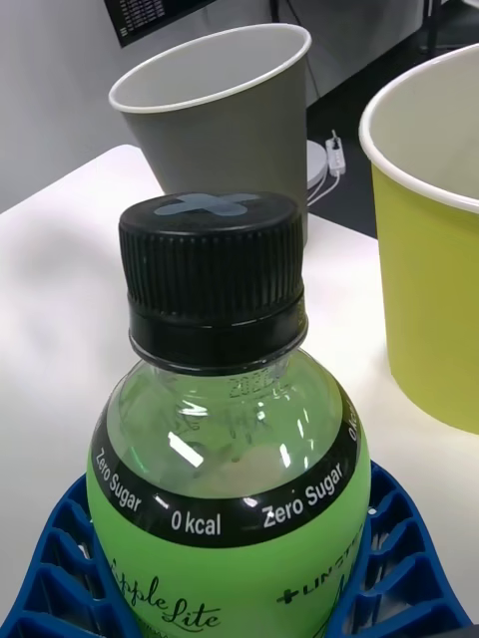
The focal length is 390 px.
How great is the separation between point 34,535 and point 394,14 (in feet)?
11.27

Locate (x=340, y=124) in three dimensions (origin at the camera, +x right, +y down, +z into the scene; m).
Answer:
(0.613, -1.155, 2.264)

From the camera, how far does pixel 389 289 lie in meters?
0.28

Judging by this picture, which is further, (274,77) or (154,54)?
(154,54)

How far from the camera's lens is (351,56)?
2532mm

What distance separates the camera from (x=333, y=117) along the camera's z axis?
2.34 metres

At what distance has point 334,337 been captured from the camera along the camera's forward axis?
417 mm

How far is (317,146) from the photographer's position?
2081 mm

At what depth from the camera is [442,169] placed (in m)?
0.29

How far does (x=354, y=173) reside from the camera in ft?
6.28

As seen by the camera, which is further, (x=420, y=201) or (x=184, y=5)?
(x=184, y=5)

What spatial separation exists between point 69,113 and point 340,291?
62.89 inches

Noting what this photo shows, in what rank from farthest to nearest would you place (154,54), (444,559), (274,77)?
(154,54), (274,77), (444,559)

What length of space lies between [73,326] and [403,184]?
0.46 m

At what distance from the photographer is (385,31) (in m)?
2.63

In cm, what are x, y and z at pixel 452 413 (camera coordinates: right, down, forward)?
(17.4, 7.3, 31.1)

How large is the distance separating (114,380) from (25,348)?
0.528 ft

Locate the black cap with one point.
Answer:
[212,264]

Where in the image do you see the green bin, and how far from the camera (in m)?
(439,279), 0.214 m
